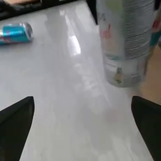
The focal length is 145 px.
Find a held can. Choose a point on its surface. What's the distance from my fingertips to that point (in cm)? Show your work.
Where the fingertips would meet: pixel (83, 104), depth ≈ 10.9 cm
Held can: pixel (123, 44), depth ≈ 15.2 cm
Forward = object depth - fingertip depth = 15.2 - 10.9 = 4.3 cm
Right of the fingertips ≈ 4.7 cm
Down from the fingertips ≈ -5.5 cm
Straight-line distance = √(forward² + right² + down²) = √(4.3² + 4.7² + (-5.5)²) = 8.4 cm
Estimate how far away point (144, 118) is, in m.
0.092
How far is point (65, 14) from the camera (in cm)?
50.2
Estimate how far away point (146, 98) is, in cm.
23.1
